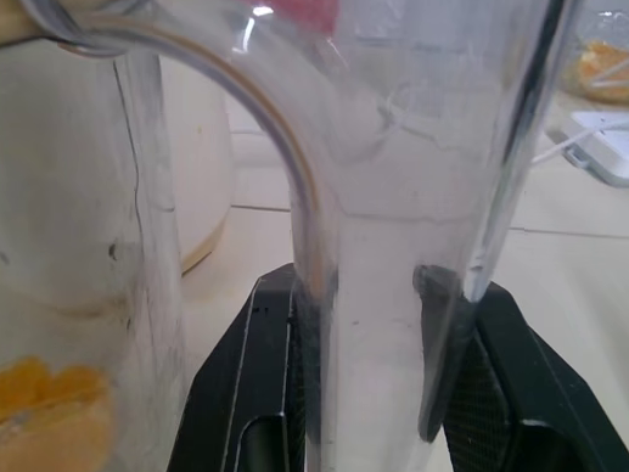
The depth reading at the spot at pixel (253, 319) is 7 cm.
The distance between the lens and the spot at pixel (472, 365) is 7 cm.
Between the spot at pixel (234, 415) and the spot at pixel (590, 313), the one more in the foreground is the spot at pixel (234, 415).
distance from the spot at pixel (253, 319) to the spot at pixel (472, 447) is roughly 4 cm
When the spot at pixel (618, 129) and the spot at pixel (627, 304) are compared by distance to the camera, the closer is the spot at pixel (627, 304).
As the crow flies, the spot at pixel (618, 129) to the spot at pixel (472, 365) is 42 cm.
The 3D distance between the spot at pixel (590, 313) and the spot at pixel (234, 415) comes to 25 cm.
